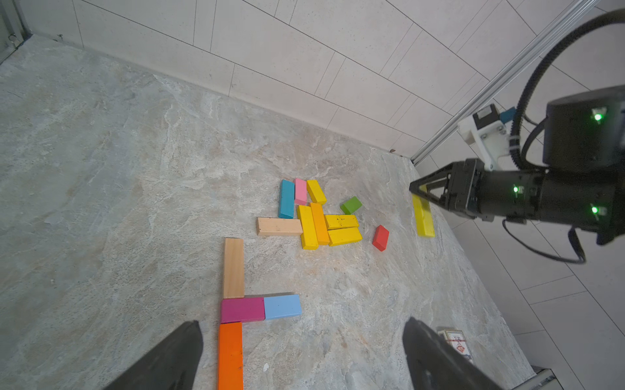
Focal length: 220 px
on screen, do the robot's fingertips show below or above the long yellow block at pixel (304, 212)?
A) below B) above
A
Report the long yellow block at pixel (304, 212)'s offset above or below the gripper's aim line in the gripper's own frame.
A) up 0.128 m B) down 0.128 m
B
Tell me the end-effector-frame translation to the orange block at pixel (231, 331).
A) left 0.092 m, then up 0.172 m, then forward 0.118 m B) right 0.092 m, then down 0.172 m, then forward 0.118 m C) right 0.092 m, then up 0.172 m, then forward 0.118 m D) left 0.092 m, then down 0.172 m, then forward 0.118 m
D
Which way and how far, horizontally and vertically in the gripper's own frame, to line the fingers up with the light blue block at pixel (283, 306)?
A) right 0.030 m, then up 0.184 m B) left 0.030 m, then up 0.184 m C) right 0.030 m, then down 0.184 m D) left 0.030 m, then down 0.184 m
D
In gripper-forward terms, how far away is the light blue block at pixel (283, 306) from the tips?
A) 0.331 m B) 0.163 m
B
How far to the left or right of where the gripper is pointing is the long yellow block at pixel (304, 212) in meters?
right 0.002 m
